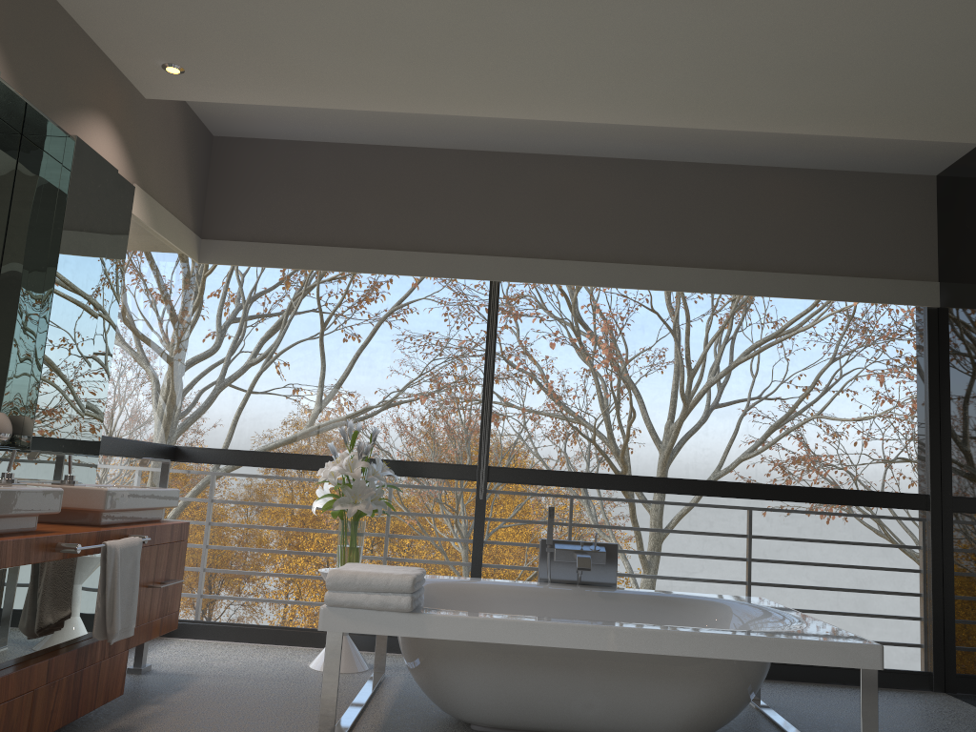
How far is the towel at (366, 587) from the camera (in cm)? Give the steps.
Opposite edges: (322, 575), (424, 583)
True size: about 37.6 cm
Apparent size = sqrt((424 - 322)^2 + (583 - 575)^2) = 102 px
Focal length: about 850 px
Depth = focal length * true size / apparent size = 850 * 37.6 / 102 = 313.3 cm
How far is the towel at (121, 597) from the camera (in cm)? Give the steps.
Opposite edges: (124, 537), (113, 644)
True size: about 38.9 cm
Apparent size = sqrt((124 - 113)^2 + (644 - 537)^2) = 108 px
Depth = focal length * true size / apparent size = 850 * 38.9 / 108 = 306.2 cm
